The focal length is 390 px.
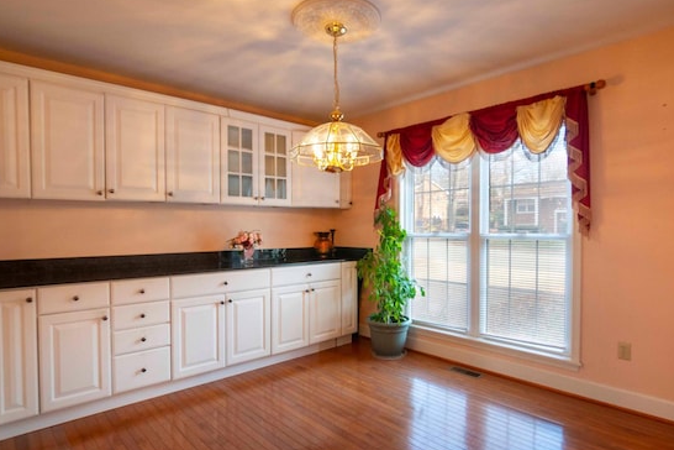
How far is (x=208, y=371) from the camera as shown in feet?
10.3

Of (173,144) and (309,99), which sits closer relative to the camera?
(173,144)

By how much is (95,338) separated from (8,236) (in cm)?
99

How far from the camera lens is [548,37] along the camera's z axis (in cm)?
265

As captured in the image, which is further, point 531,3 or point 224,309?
point 224,309

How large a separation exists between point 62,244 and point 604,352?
4.08 m

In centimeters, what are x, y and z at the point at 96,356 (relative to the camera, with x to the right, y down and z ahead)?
(-163, 90, 262)

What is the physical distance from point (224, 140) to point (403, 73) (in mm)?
1691

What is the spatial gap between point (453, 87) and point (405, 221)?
53.8 inches

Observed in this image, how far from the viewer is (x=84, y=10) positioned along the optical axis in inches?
91.2

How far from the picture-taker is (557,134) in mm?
2842

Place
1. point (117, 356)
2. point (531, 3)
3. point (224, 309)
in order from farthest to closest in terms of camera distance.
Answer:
point (224, 309) > point (117, 356) > point (531, 3)

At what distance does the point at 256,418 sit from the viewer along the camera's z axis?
2.56 metres

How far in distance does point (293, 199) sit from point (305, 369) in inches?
67.9

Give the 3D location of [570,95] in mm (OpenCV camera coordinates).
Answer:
(1699, -934, 2804)

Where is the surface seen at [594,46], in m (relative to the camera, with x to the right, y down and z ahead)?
(1.82, -1.26, 2.74)

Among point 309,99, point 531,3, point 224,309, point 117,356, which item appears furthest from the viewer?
point 309,99

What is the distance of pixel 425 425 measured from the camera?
2424mm

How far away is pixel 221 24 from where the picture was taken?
246 cm

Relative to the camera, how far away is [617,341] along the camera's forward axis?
2.64 metres

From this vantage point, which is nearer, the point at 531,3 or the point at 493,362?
the point at 531,3

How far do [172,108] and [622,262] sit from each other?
143 inches

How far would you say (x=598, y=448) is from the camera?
84.6 inches
